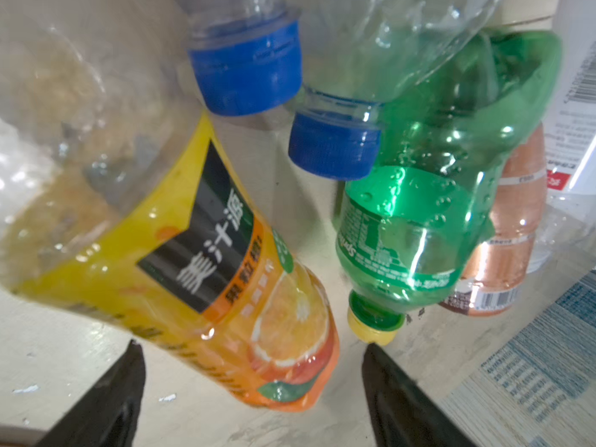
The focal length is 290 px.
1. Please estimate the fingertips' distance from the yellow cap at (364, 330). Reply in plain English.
The gap from the gripper tips to the yellow cap at (364, 330) is around 9.7 cm.
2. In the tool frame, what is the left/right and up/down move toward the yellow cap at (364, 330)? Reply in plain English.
To line the gripper up with the yellow cap at (364, 330) in its own frame, it should move 6.3 cm right and 5.3 cm down.
